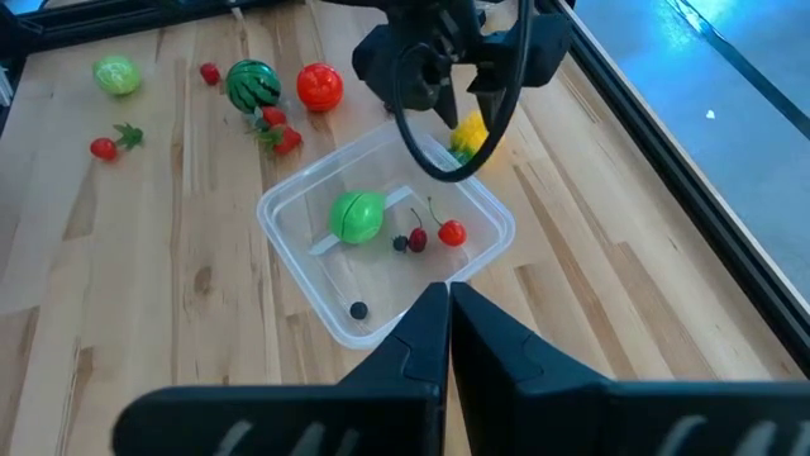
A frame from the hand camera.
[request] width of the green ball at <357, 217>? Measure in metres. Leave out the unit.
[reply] 0.049
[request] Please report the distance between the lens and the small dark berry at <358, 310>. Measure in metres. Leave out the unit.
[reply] 0.364
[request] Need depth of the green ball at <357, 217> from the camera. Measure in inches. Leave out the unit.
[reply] 14.8
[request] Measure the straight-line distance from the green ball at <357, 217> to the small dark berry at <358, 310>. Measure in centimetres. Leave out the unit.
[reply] 8.4
